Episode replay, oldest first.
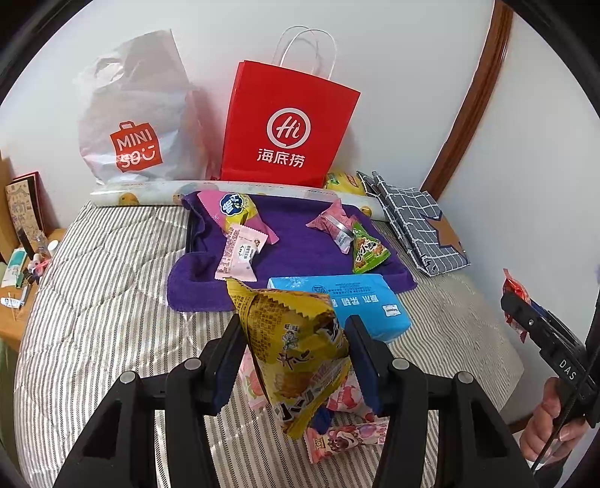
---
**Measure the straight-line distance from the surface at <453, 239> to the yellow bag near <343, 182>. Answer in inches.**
14.1 in

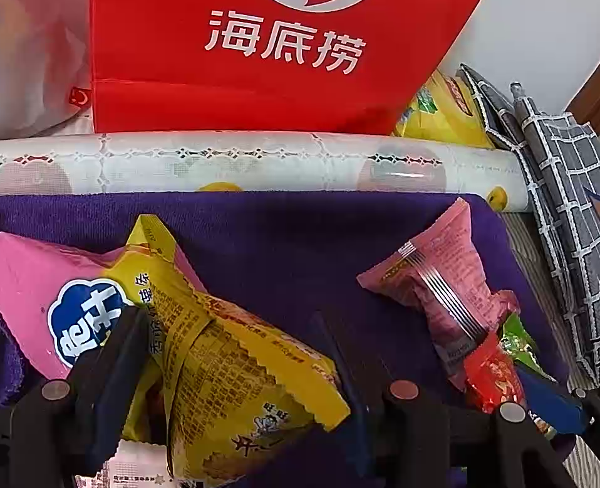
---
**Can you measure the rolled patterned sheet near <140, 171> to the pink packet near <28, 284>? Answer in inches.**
3.4 in

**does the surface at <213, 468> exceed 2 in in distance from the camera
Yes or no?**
yes

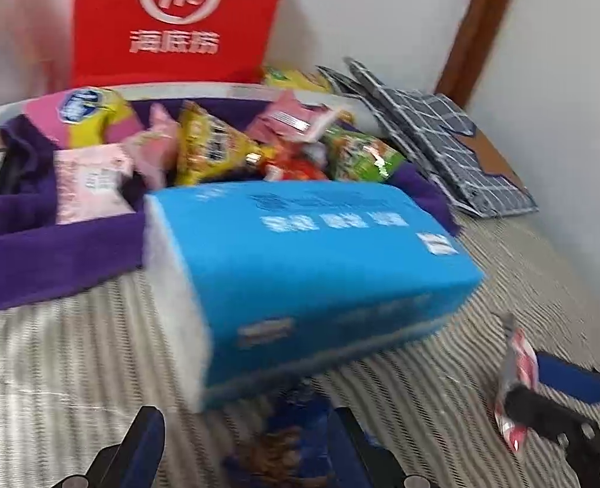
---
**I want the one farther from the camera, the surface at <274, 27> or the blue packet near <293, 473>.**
the surface at <274, 27>

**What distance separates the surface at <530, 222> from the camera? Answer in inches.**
19.2 in

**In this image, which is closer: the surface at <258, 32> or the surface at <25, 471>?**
the surface at <25, 471>

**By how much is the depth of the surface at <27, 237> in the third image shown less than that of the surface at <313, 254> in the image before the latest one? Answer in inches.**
3.7 in

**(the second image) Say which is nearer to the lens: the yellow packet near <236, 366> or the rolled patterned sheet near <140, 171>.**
the yellow packet

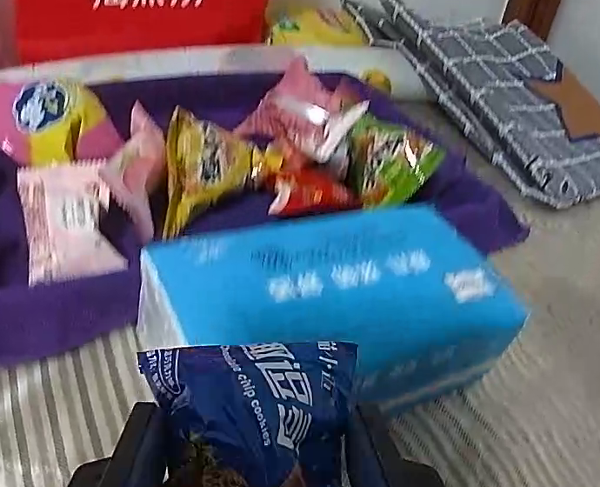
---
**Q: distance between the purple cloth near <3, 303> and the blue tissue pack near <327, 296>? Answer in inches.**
5.3 in

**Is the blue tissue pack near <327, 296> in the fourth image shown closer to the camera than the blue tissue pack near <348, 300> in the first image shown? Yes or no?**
yes

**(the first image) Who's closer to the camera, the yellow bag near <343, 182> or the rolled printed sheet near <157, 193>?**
the rolled printed sheet

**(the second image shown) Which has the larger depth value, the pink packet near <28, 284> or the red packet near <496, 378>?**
the red packet

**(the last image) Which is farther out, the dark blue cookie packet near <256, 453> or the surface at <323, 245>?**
the surface at <323, 245>

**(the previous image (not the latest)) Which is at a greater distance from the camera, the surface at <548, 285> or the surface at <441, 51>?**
the surface at <441, 51>

